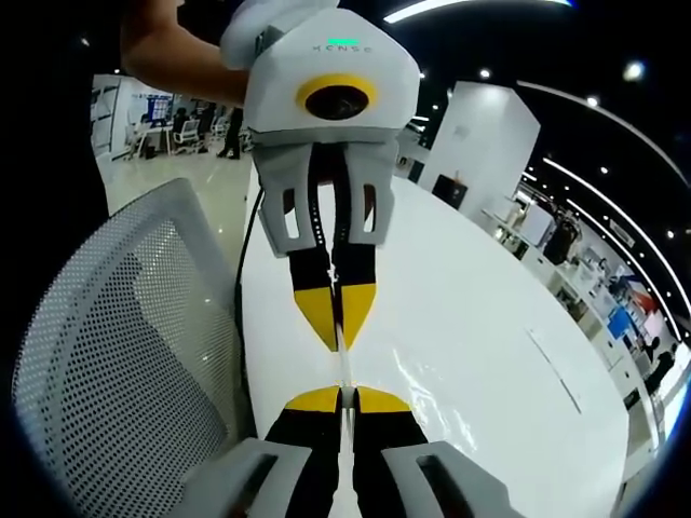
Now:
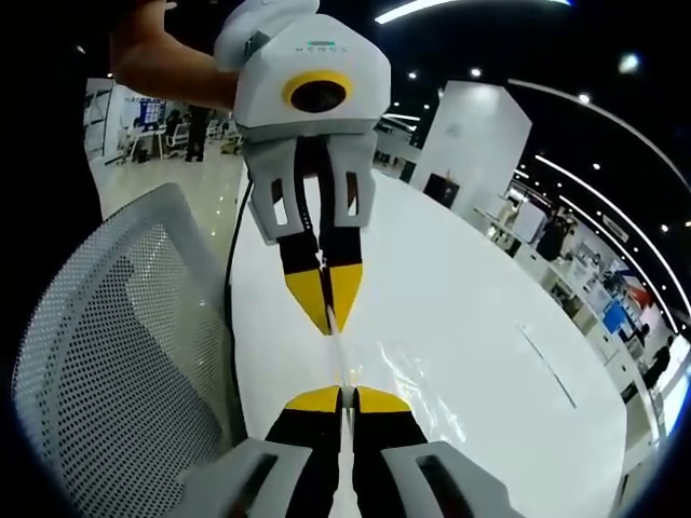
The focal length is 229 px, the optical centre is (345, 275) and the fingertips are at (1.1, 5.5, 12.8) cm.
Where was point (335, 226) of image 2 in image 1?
[349, 242]
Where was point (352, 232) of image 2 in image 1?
[367, 249]
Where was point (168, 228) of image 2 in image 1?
[178, 224]
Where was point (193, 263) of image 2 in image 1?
[203, 262]
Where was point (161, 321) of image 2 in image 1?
[170, 320]
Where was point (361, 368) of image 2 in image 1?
[362, 367]
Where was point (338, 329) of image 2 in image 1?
[346, 347]
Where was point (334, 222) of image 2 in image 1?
[348, 238]
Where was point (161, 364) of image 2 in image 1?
[168, 364]
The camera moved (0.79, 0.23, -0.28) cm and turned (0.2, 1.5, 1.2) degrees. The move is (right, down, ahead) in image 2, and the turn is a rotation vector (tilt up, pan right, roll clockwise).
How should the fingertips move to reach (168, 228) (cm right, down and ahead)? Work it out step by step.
In image 1: (178, 224)
Lens distortion: too large to triangulate
Estimated depth: about 20.8 cm
Right of the camera: about -20.8 cm
Down from the camera: about -5.6 cm
Offset = (right, down, depth) - fingertips = (-20.8, -5.6, 20.8) - (1.1, 5.5, 12.8) = (-21.9, -11.1, 8.0) cm
Between the fingers? no
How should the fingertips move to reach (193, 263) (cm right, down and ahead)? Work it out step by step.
In image 1: (203, 262)
Lens distortion: too large to triangulate
Estimated depth: about 25.6 cm
Right of the camera: about -20.1 cm
Down from the camera: about -1.5 cm
Offset = (right, down, depth) - fingertips = (-20.1, -1.5, 25.6) - (1.1, 5.5, 12.8) = (-21.2, -7.0, 12.8) cm
Between the fingers? no
